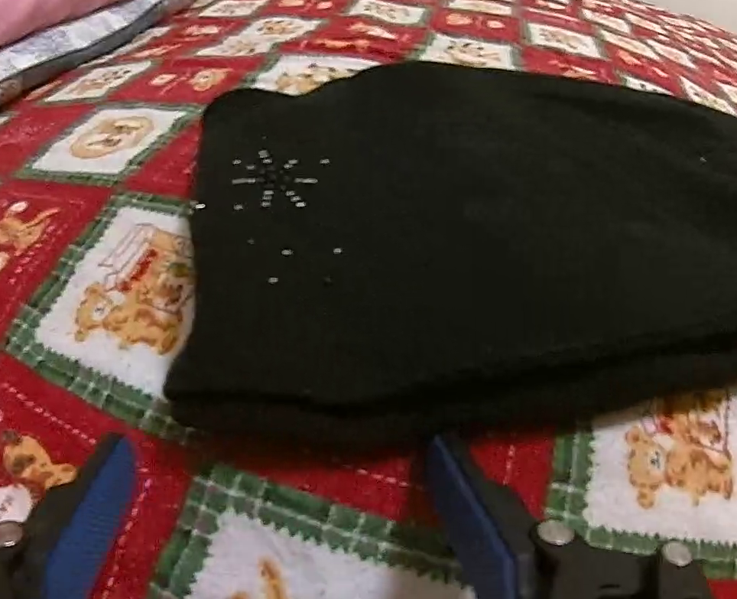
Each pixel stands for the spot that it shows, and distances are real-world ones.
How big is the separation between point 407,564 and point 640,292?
3.86 inches

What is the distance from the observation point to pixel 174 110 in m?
0.254

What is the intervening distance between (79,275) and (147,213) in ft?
0.135

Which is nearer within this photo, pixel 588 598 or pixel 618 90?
pixel 588 598

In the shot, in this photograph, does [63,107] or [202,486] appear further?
[63,107]

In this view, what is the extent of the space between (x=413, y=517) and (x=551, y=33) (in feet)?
1.705

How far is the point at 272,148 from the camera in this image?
0.169m

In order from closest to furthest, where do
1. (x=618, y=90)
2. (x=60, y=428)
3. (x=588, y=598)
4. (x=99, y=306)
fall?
1. (x=588, y=598)
2. (x=60, y=428)
3. (x=99, y=306)
4. (x=618, y=90)

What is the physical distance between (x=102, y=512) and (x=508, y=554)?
83mm

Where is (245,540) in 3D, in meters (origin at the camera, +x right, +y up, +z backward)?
(-0.030, -0.063, -0.108)

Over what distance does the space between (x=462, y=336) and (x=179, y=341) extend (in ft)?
0.296

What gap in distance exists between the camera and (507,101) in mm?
180

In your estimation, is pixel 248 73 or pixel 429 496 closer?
pixel 429 496

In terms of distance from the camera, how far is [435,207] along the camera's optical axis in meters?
0.143

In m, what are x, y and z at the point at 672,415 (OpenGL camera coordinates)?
(0.102, -0.036, -0.127)

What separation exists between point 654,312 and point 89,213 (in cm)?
22.5

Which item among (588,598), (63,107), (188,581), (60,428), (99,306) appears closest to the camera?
(588,598)

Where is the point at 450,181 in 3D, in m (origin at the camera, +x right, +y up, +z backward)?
(0.028, 0.039, -0.151)

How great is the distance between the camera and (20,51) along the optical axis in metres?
0.298

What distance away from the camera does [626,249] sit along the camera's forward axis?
0.131 metres

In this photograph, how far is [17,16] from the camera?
0.933 ft

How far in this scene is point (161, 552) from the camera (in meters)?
0.104

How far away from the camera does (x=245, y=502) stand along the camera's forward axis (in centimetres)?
11.4
